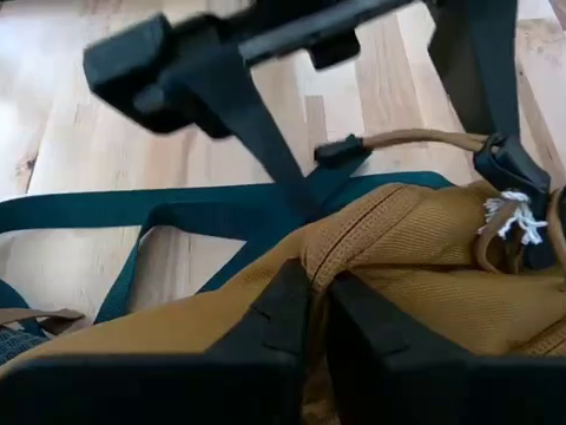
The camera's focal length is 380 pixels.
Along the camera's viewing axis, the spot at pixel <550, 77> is 299 millimetres out.
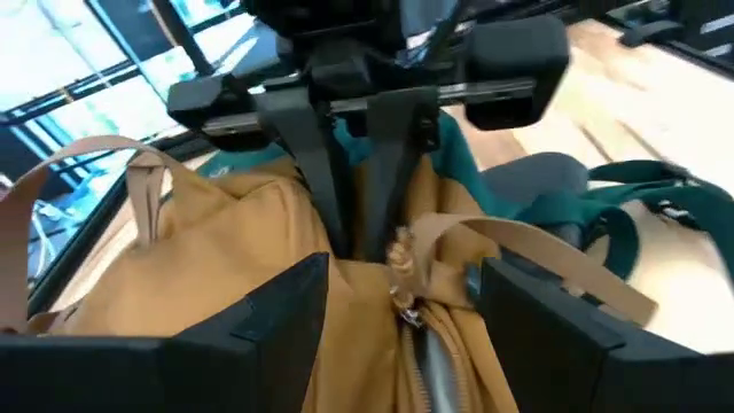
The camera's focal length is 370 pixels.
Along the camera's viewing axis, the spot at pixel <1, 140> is 2821 millimetres out.
